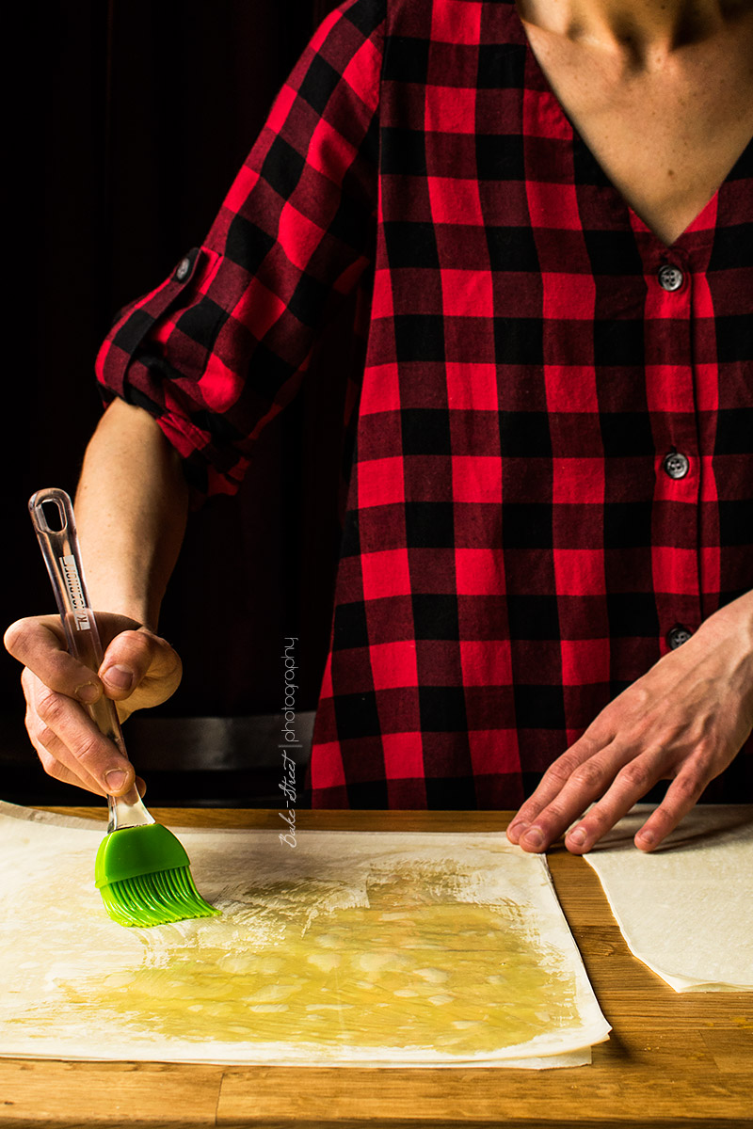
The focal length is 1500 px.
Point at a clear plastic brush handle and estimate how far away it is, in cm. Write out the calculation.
Location: (83, 630)
Opposite edges: (45, 491), (134, 826)
Size in pixels = √((134 − 45)² + (826 − 491)²) = 347 px
Real size ≈ 15.0 cm
Depth = focal length × real size ÷ size in pixels = 1500 × 15.0 ÷ 347 = 64.8 cm
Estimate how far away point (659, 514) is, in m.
0.82
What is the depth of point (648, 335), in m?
0.81
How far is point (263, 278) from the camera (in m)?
0.83
